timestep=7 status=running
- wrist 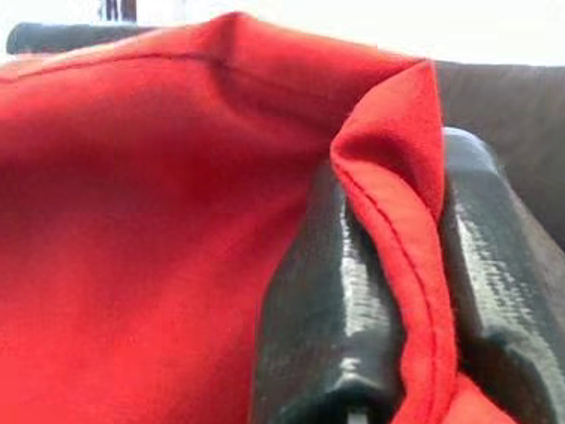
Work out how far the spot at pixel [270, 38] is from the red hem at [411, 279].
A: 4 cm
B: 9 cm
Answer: A: 4 cm
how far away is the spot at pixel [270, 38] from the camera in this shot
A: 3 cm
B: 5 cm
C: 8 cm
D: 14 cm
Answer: C: 8 cm
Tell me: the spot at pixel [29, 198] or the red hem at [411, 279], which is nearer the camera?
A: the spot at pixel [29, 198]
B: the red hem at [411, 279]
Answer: B: the red hem at [411, 279]
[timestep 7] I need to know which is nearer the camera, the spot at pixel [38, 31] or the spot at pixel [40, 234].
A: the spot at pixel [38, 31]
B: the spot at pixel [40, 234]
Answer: B: the spot at pixel [40, 234]
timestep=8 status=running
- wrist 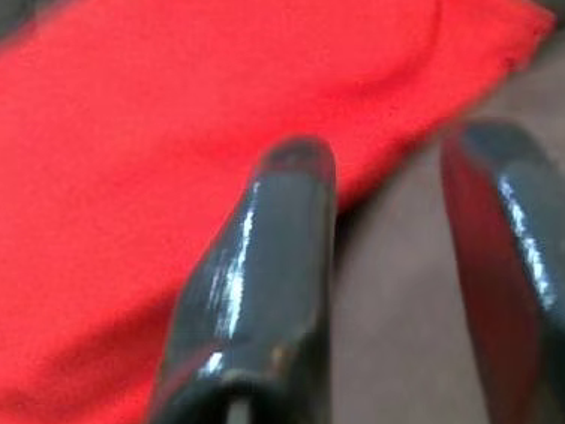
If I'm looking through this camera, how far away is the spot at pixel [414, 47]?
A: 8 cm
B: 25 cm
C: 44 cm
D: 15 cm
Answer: C: 44 cm
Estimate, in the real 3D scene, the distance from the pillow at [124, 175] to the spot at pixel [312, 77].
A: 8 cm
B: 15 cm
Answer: B: 15 cm
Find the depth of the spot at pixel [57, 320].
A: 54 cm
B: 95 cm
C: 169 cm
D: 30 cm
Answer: D: 30 cm
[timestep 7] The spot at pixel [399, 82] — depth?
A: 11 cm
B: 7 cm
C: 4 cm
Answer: B: 7 cm
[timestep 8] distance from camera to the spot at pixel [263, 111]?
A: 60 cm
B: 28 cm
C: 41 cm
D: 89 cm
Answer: C: 41 cm
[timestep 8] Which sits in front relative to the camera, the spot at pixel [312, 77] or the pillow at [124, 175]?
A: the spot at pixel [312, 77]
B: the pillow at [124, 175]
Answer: B: the pillow at [124, 175]
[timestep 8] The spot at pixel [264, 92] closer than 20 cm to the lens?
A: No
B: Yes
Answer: A: No
